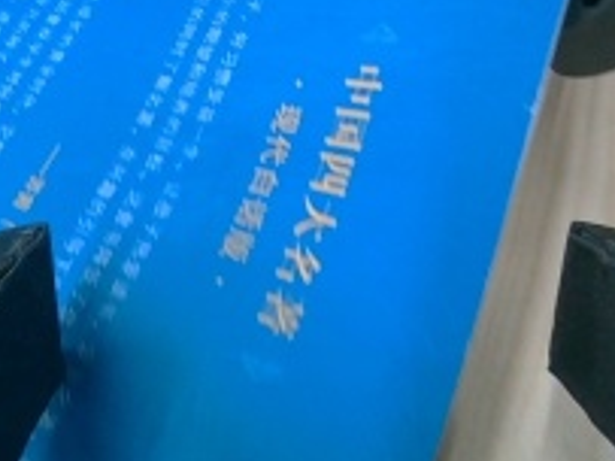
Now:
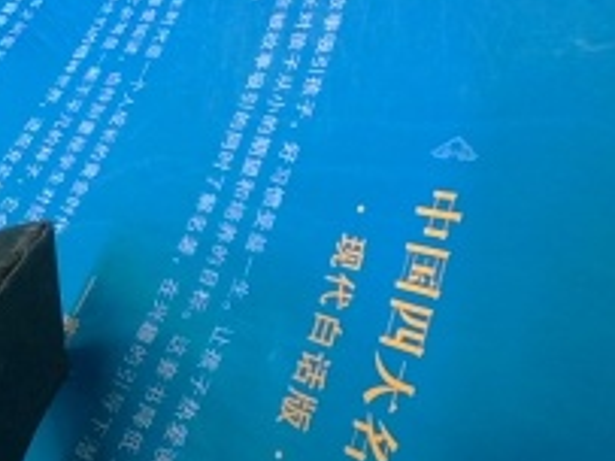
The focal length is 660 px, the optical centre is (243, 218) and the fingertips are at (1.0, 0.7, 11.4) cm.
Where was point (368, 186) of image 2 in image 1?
[305, 64]
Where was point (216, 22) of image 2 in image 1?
out of view
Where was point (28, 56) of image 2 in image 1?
out of view
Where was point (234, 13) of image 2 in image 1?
out of view
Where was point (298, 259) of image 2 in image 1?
[242, 125]
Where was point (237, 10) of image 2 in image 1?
out of view
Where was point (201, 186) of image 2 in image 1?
[159, 70]
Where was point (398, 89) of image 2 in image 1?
out of view
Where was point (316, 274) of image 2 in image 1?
[258, 136]
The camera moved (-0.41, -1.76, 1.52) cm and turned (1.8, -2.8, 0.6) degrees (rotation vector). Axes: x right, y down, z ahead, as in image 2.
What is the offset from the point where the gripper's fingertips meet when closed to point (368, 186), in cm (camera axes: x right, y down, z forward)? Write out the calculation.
Same point in image 1: (305, 64)
Lens distortion: small
With the camera's turn undone = (305, 64) rotated by (-1.8, 2.8, -0.6) degrees = (336, 84)
Parallax in y = 84 - 186 = -102 px
Pixels from centre = 84 - 218 = -134 px
Depth = (focal length × move down - pixels from centre × move ahead) / parallax = (660 × (-1.76) - (-134) × 1.52) / (-102) = (-1161.6 - (-203.68)) / (-102) = -957.92 / (-102) = 9.4 cm
Right of the camera = (x - centre x) × depth / focal length = (368 - 243) × 9.4 / 660 = 1.8 cm
Down from the camera = (y - centre y) × depth / focal length = (186 - 218) × 9.4 / 660 = -0.5 cm
From the fingertips = (right, down, depth) - fingertips = (1.8, -0.5, 9.4) - (1.0, 0.7, 11.4) = (0.8, -1.2, -2.0) cm
Is that point where the fingertips would close? maybe
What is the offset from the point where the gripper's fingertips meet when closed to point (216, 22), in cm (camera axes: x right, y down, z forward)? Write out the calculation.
Same point in image 1: out of view, so can't triangulate
Depth by eye ≈ 13.4 cm
Right of the camera = (x - centre x) × depth / focal length = (216 - 243) × 13.4 / 660 = -0.5 cm
Down from the camera = (y - centre y) × depth / focal length = (22 - 218) × 13.4 / 660 = -4.0 cm
From the fingertips = (right, down, depth) - fingertips = (-0.5, -4.0, 13.4) - (1.0, 0.7, 11.4) = (-1.5, -4.7, 2.0) cm
Is that point where the fingertips would close? no
